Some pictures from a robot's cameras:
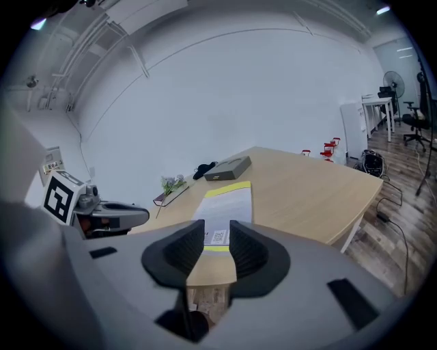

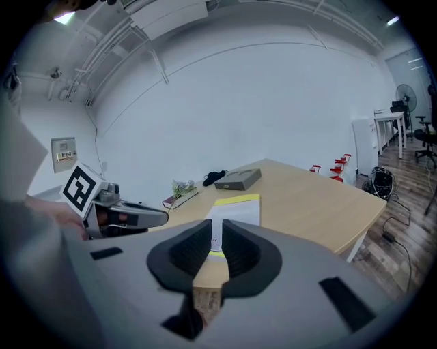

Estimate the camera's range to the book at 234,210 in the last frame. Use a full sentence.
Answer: The camera depth at the book at 234,210 in the last frame is 33.2 centimeters.
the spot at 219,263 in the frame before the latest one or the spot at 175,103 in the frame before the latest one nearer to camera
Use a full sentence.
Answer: Between the spot at 219,263 in the frame before the latest one and the spot at 175,103 in the frame before the latest one, the one that comes first in depth is the spot at 219,263 in the frame before the latest one.
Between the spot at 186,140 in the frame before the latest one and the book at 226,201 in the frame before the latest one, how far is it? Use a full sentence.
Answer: The distance separating the book at 226,201 in the frame before the latest one and the spot at 186,140 in the frame before the latest one is roughly 90.4 centimeters.
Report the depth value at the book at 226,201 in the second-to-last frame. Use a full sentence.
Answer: The depth of the book at 226,201 in the second-to-last frame is 31.8 centimeters.
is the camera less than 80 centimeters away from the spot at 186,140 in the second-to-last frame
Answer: No
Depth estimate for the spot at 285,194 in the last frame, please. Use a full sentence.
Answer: Seen from the camera, the spot at 285,194 in the last frame lies at a depth of 31.9 centimeters.
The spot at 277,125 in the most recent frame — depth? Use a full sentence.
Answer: The z-distance from the camera to the spot at 277,125 in the most recent frame is 95.4 centimeters.
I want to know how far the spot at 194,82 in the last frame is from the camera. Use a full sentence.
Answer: The distance between the lens and the spot at 194,82 in the last frame is 94.8 centimeters.
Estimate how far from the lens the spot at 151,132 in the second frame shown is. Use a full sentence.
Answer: The spot at 151,132 in the second frame shown appears at a camera distance of 112.3 centimeters.
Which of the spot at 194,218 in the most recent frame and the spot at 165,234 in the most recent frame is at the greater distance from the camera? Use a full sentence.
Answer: Of the spot at 194,218 in the most recent frame and the spot at 165,234 in the most recent frame, the more remote from the camera is the spot at 194,218 in the most recent frame.
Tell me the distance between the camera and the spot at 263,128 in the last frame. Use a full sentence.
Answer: The image puts the spot at 263,128 in the last frame at a depth of 98.1 centimeters.
